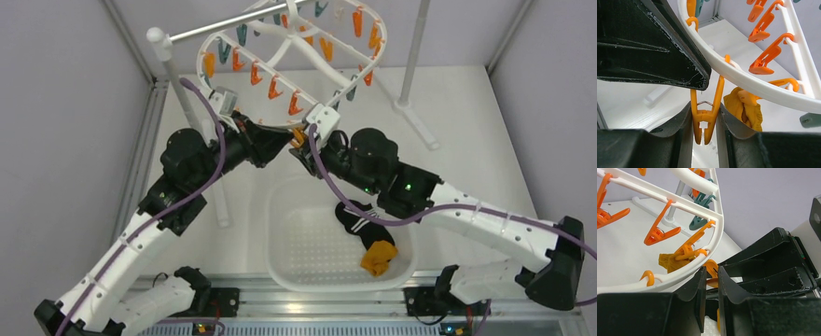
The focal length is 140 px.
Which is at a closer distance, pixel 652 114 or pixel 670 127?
pixel 670 127

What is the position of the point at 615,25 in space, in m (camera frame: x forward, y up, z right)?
(0.083, 0.037, -0.057)

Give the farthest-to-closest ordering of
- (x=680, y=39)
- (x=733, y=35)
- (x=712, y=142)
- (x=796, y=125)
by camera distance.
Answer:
(x=733, y=35) → (x=796, y=125) → (x=712, y=142) → (x=680, y=39)

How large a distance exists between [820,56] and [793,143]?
2.049ft

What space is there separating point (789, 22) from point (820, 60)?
1.563 feet

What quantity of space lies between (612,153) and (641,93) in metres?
0.50

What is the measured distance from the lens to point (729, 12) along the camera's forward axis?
0.77 m

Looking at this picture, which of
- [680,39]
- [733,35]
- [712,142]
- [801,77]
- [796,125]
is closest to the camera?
[680,39]

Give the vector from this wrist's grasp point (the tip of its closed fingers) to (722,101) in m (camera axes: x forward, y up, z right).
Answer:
(0.352, -0.041, 0.053)

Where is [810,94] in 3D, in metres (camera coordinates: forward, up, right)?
(0.113, -0.008, 0.085)

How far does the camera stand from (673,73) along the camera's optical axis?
9.7 centimetres

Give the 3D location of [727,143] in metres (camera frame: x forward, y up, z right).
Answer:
(0.066, -0.028, 0.009)

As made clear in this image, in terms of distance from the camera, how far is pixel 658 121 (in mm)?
439

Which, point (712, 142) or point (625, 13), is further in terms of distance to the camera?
point (712, 142)

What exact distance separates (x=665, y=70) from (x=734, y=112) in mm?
102

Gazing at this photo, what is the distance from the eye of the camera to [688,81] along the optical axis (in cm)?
10.0

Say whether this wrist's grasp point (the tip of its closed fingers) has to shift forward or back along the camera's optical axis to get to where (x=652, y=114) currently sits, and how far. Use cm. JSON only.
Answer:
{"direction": "forward", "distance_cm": 30.0}

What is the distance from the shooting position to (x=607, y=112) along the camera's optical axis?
43.4 centimetres

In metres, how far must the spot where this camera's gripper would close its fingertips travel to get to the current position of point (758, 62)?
0.09

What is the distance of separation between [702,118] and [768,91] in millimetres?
56

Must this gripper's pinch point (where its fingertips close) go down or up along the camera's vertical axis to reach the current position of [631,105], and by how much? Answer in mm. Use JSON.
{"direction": "down", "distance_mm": 47}

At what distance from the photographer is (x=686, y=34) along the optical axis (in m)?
0.11

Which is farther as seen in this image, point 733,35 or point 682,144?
point 733,35

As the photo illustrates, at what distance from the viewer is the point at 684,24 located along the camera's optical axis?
0.398 feet

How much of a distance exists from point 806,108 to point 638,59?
12.9 cm

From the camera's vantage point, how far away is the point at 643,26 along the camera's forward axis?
0.08m

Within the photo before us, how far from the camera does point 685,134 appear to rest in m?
0.08
